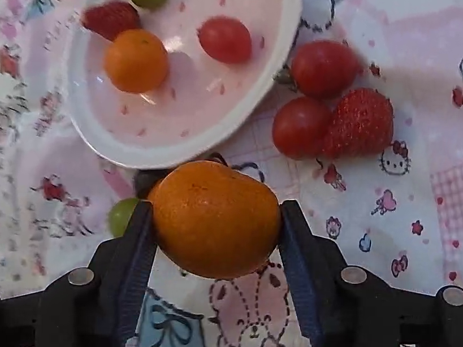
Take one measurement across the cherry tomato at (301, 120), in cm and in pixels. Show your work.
Physical span ≈ 2.9 cm
Opposite edges: (289, 156), (310, 98)
Span in the image = √((310 − 289)² + (156 − 98)²) = 62 px
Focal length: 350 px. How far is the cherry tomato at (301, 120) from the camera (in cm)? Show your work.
Depth = focal length × physical span ÷ span in the image = 350 × 2.9 ÷ 62 = 16.4 cm
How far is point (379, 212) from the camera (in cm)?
14.8
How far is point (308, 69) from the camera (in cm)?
16.4
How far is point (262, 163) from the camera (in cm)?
19.2
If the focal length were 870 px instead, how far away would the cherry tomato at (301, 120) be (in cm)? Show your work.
Depth = focal length × physical span ÷ span in the image = 870 × 2.9 ÷ 62 = 40.7 cm
